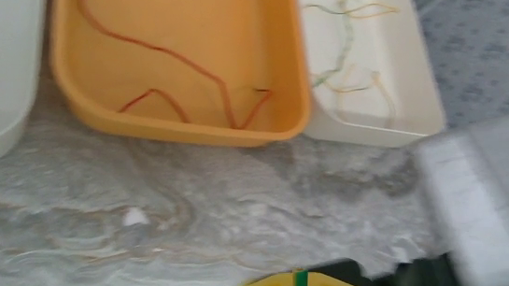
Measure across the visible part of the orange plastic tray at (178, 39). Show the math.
Actual span ≈ 25.3 cm
Edges: (52, 38), (301, 38)
Apparent span = 301 - 52 = 249 px
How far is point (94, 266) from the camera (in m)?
0.31
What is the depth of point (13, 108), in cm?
30.7
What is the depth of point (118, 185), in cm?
34.4
